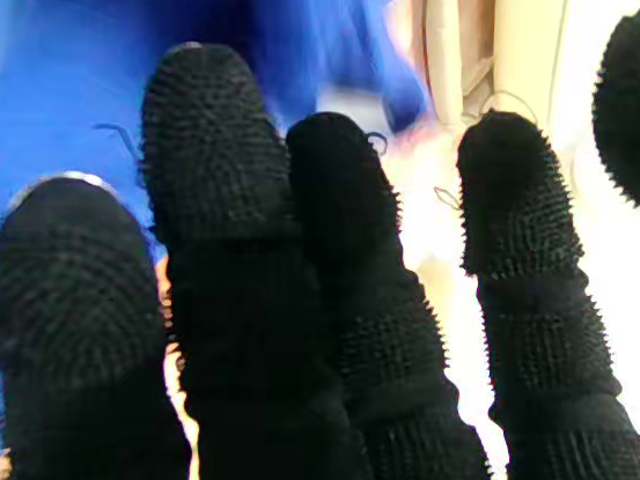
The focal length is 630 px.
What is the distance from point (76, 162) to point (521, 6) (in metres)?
0.232

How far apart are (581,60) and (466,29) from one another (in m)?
0.074

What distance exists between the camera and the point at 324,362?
94 millimetres

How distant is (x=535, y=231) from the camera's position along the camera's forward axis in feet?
0.338

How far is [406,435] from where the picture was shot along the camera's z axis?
9.5 cm

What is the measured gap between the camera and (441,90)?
0.356 m

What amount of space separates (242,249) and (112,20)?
0.116 metres

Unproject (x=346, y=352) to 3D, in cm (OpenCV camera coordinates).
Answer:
(0.5, 1.8, 10.1)

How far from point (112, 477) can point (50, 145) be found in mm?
130

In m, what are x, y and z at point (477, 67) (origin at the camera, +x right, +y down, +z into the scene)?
(0.093, -0.102, 0.361)

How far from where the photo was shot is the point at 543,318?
100mm

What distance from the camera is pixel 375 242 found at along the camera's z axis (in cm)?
10.8

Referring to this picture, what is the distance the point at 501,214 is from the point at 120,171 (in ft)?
0.487

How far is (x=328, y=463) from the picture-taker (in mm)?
87

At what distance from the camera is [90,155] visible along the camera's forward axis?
0.675ft

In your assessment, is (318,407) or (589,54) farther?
(589,54)

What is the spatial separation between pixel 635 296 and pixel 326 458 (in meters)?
0.425

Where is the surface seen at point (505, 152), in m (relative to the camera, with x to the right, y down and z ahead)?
(0.033, -0.015, 0.107)

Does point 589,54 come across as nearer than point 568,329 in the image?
No

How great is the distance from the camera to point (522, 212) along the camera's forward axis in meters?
0.104
